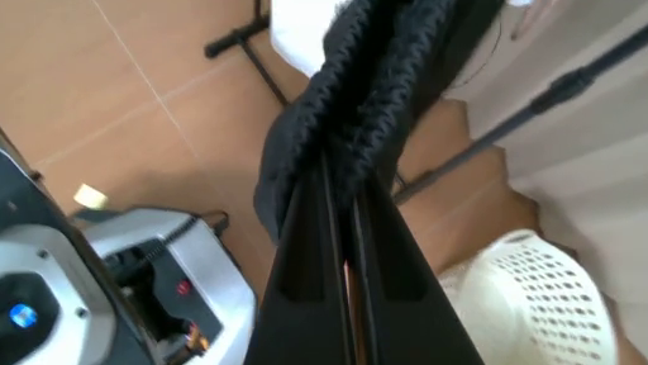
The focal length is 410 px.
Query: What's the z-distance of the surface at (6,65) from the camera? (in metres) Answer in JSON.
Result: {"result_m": 1.179}
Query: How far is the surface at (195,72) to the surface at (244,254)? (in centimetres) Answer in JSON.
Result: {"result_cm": 59.6}
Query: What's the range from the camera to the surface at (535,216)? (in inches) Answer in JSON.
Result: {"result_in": 54.9}
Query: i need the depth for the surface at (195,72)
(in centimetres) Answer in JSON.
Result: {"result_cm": 130.6}
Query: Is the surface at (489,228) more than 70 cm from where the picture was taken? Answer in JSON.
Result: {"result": true}
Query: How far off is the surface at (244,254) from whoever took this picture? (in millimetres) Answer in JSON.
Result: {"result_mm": 1199}
